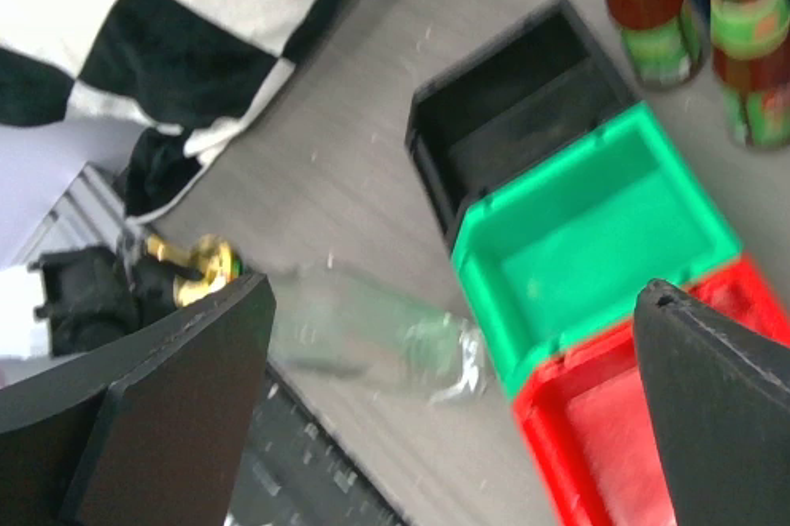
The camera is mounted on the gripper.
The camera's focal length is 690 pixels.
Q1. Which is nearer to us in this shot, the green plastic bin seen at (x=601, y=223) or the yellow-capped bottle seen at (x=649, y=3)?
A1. The yellow-capped bottle.

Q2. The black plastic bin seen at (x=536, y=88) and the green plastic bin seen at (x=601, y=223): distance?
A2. 13.5 cm.

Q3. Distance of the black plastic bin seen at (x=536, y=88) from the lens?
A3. 57.9 cm.

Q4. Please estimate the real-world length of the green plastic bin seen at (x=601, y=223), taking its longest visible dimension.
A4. 17.8 cm.

